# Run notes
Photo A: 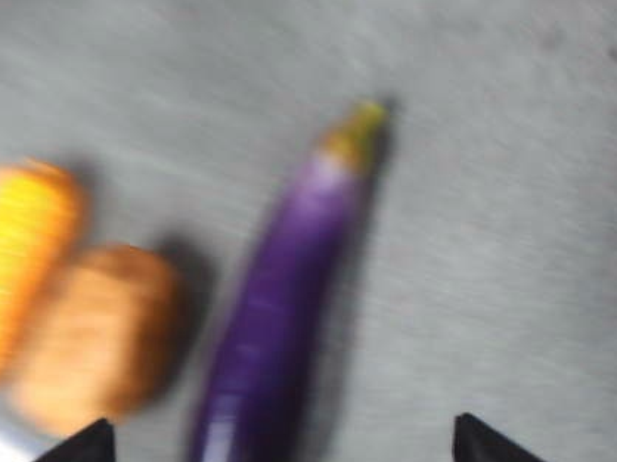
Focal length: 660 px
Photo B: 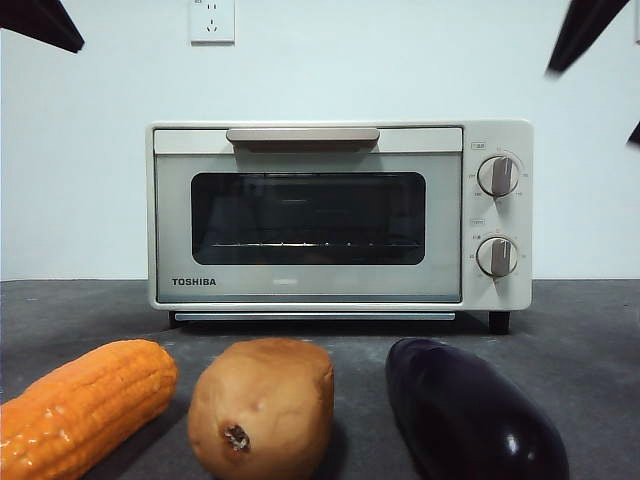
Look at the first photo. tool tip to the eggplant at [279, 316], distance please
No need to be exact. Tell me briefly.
Looks like 15cm.
